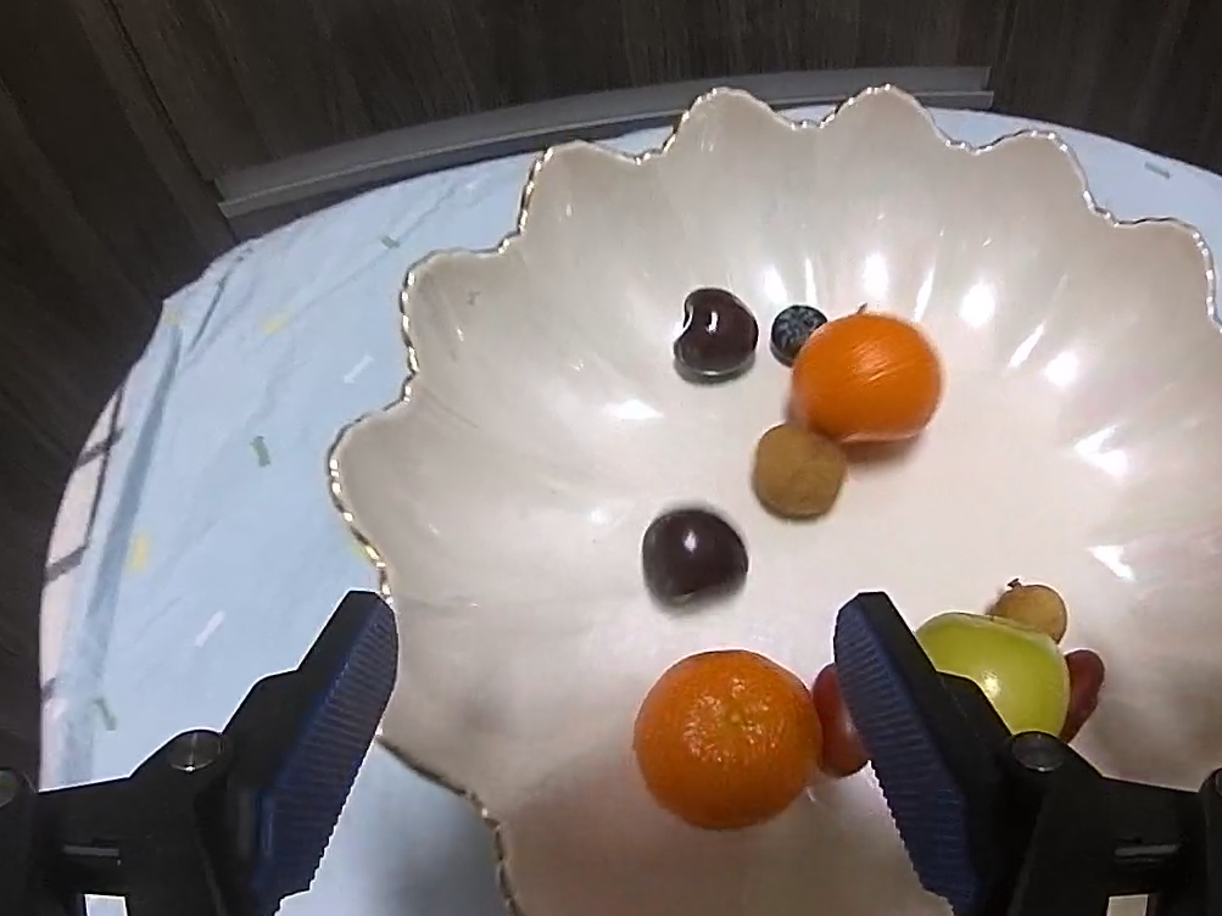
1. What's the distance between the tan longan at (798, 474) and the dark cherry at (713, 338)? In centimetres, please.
Straight line: 5.7cm.
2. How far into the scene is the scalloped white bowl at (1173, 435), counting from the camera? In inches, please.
It's 8.0in away.
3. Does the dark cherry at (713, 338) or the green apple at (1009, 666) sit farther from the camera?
My answer is the dark cherry.
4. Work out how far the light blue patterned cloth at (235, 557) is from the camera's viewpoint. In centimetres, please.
Roughly 24.0cm from the viewpoint.
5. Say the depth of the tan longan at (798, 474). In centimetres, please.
21.5cm, roughly.
